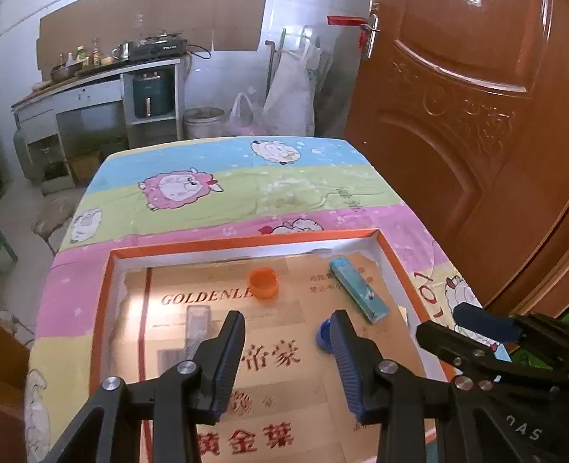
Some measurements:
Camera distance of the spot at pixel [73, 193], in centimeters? around 132.2 cm
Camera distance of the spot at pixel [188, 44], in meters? around 1.369 m
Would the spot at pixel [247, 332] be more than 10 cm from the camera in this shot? yes
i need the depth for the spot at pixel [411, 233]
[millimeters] around 350 mm
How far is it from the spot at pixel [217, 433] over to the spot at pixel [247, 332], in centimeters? around 9.1 cm
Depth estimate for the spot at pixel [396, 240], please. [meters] around 0.335 m
